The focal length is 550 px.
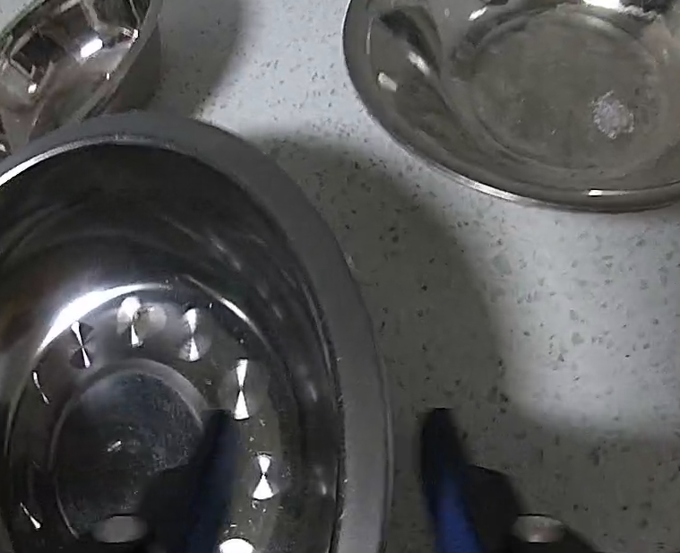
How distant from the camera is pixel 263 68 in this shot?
19.4cm

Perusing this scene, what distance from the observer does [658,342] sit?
0.12m

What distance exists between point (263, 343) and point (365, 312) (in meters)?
0.06

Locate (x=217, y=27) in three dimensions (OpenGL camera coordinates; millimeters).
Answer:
(-51, 105, -212)

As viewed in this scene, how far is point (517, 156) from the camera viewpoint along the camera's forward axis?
149 mm

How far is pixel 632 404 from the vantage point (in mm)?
119

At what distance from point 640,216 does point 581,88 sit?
0.05 metres

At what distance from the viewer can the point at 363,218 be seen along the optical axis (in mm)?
158

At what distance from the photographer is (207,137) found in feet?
0.41

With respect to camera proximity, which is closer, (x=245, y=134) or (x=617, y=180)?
(x=617, y=180)

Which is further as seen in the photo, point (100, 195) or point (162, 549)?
point (100, 195)

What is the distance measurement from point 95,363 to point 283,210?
9.4cm

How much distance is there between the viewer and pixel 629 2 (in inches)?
6.17

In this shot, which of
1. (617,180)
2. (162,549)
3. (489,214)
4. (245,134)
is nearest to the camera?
(162,549)

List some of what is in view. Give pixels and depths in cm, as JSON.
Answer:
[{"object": "small steel bowl", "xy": [51, 62], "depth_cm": 22.1}, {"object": "medium steel bowl", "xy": [564, 58], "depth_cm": 16.0}, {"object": "large steel plate", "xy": [101, 253], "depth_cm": 16.1}]

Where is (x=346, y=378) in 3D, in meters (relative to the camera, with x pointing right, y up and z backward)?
(0.001, -0.018, -0.096)

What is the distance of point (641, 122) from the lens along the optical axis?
5.67 inches
